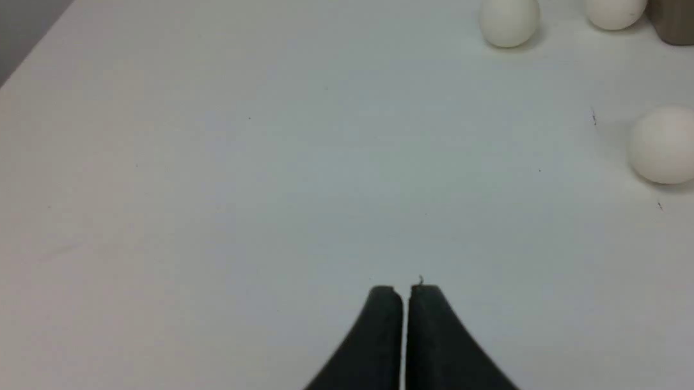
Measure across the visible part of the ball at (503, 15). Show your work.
Actual size: about 3.9 cm
Edges: (479, 15), (539, 15)
Size in the image = 539 - 479 = 60 px
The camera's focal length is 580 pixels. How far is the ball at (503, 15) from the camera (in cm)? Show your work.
Distance = focal length * actual size / size in the image = 580 * 3.9 / 60 = 37.7 cm
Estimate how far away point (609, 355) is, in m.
0.230
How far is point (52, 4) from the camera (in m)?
0.547
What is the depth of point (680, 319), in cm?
24.1
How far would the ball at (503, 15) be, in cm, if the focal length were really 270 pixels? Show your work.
Distance = focal length * actual size / size in the image = 270 * 3.9 / 60 = 17.6 cm
